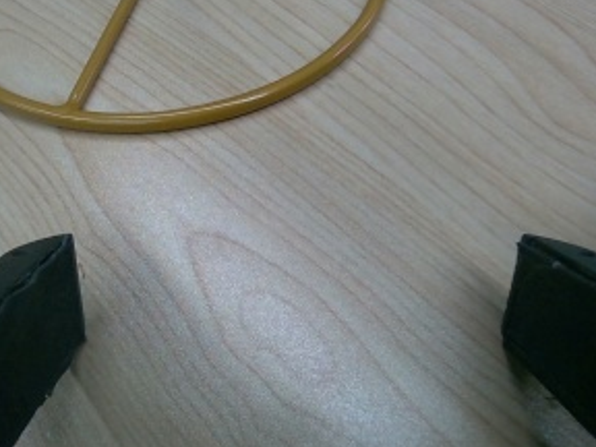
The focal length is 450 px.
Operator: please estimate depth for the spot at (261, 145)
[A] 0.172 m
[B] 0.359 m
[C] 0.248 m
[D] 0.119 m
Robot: [D]
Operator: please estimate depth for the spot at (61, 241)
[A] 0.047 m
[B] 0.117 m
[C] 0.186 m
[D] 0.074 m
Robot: [D]
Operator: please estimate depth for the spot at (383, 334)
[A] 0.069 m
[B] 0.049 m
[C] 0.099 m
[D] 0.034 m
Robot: [C]
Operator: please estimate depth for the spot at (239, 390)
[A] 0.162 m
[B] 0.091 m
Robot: [B]
